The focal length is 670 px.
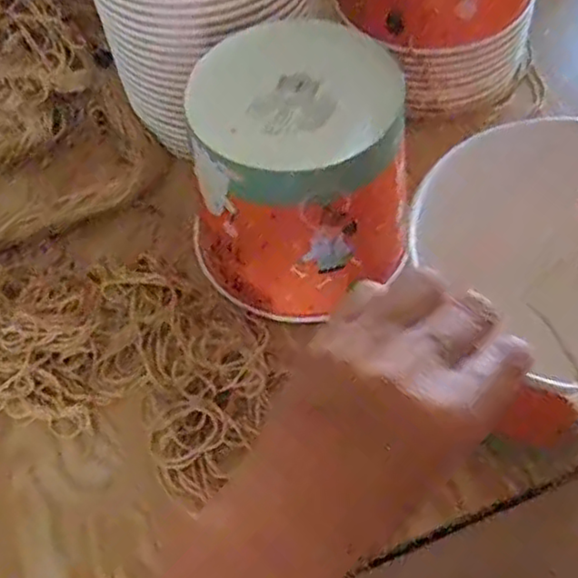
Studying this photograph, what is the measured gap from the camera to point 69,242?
0.511 meters

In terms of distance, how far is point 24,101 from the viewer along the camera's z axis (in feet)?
1.779

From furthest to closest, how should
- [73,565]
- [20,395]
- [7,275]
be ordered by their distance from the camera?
[7,275]
[20,395]
[73,565]

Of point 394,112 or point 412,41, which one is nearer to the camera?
point 394,112

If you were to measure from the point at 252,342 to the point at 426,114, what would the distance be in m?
0.246

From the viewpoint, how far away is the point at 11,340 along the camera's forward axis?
44.9 cm

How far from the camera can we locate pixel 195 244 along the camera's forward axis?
49.2cm

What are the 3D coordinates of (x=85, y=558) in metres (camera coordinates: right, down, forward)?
(-0.122, 0.162, 0.396)

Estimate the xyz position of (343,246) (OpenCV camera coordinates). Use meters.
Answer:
(0.035, -0.027, 0.421)

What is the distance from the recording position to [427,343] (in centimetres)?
25.4

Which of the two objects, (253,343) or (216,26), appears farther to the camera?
(216,26)

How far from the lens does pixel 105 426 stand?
17.19 inches

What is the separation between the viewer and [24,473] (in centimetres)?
42.8

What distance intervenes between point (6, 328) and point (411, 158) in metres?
0.342

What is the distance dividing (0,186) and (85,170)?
2.87 inches

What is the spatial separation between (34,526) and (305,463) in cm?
17.4

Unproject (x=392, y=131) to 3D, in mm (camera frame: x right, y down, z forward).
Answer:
(61, -94, 400)

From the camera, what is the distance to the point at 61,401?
17.42 inches

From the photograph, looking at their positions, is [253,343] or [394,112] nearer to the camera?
[394,112]

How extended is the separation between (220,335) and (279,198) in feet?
0.361

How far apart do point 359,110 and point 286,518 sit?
0.818 feet

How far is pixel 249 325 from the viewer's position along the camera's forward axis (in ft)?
1.514

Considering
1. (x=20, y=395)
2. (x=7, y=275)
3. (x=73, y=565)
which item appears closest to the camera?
(x=73, y=565)
